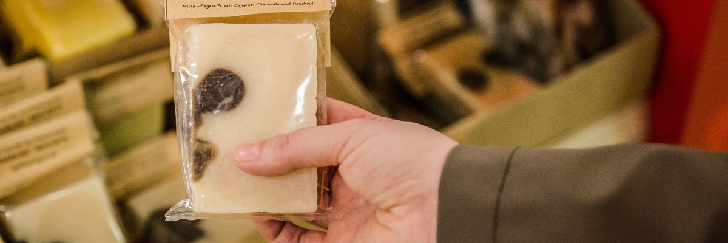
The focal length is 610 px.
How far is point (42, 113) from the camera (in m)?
0.351
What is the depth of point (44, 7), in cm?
36.7
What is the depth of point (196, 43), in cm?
27.2
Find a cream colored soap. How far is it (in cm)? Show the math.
Pixel: (253, 113)
Endpoints: (247, 211), (256, 25)
Apparent size = √((256 − 247)² + (211 − 25)²) = 186 px
True size ≈ 8.4 cm
Distance from the camera = focal length × true size ÷ apparent size = 610 × 8.4 ÷ 186 = 27.5 cm
